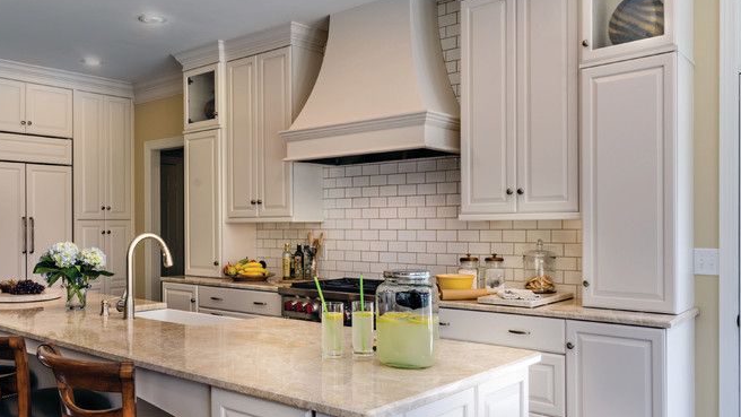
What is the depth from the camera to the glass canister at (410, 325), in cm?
192.2
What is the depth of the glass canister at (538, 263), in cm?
383.4
